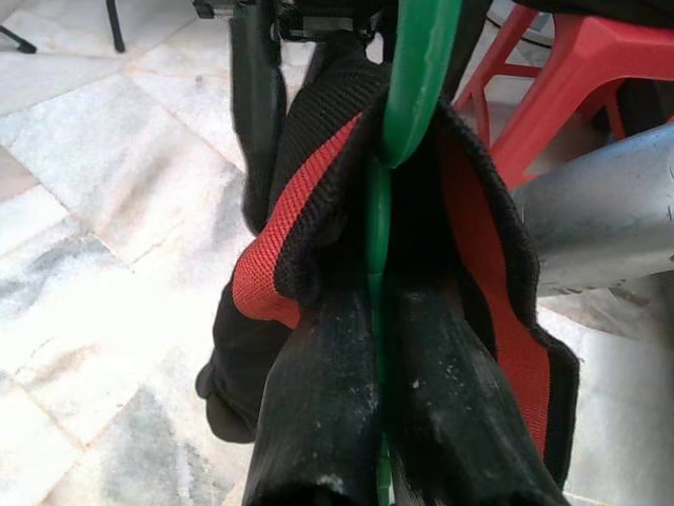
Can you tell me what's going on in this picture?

A black gripper is around a long green object and some black and red fabric, above a pale marbled tile floor.

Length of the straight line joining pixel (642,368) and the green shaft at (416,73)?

1027 mm

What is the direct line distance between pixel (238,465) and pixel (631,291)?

874 mm

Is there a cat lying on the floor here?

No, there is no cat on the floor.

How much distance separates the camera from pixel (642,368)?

847 mm

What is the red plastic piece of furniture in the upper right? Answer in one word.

Stool

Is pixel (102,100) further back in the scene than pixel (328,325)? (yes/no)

yes

